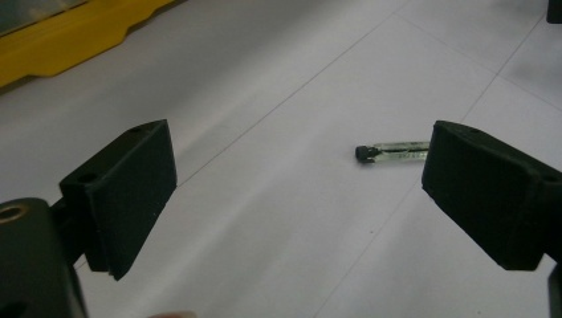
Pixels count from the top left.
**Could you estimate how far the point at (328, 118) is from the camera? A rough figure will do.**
18 centimetres

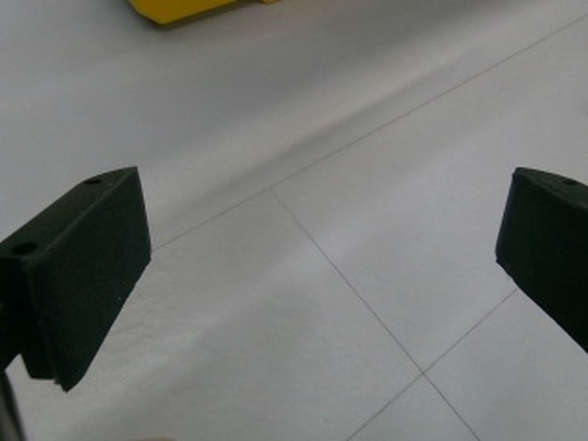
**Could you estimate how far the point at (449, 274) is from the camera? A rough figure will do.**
16 centimetres

